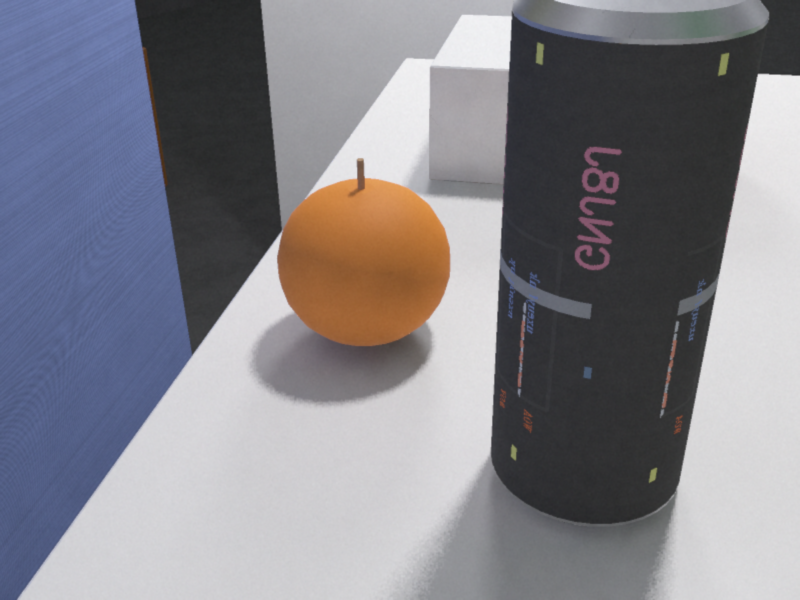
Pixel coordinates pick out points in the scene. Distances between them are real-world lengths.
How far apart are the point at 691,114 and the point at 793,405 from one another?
0.143 m

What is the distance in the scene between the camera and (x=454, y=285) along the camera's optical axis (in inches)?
13.79

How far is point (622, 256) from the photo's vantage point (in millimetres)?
193

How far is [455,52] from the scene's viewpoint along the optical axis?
427 mm

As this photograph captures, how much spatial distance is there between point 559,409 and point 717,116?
3.08 inches

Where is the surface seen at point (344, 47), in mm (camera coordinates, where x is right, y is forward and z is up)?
(-98, 1592, 448)

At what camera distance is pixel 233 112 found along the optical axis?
2767 mm

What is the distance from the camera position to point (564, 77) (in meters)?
0.179

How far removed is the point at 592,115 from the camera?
0.589ft

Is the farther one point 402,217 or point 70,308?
point 70,308

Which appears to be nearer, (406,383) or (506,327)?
(506,327)

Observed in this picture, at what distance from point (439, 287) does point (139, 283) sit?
457 millimetres

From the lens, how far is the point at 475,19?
1.579 ft

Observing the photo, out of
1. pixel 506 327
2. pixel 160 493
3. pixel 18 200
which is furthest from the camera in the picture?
pixel 18 200

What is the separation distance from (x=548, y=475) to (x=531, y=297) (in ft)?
0.165

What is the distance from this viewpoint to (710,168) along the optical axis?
0.610ft

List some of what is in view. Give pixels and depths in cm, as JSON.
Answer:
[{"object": "can", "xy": [613, 242], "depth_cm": 19.1}]

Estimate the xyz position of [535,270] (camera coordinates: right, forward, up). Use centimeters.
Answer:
(3.1, 20.5, 0.7)
